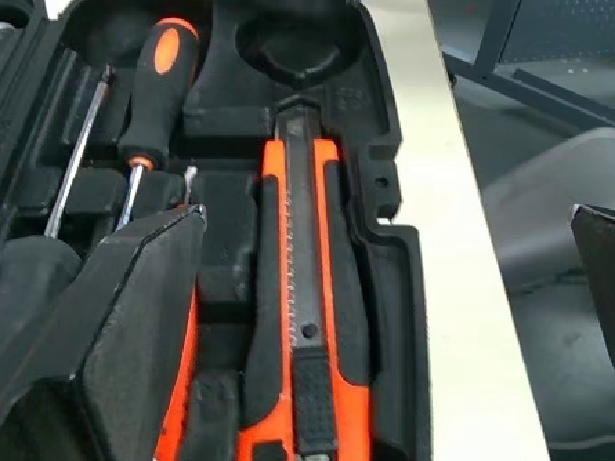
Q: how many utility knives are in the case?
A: there is one utility knife.
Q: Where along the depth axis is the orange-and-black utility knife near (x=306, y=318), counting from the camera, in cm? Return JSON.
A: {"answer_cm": 17.2}
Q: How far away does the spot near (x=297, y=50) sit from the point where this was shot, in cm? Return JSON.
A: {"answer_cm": 24.4}
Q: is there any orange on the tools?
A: yes, there is
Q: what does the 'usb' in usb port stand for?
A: universal serial bus
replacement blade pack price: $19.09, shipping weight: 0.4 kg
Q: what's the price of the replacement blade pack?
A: $19.09
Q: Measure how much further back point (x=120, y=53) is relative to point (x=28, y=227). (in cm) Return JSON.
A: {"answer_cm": 6.3}
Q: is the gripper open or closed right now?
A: it's open
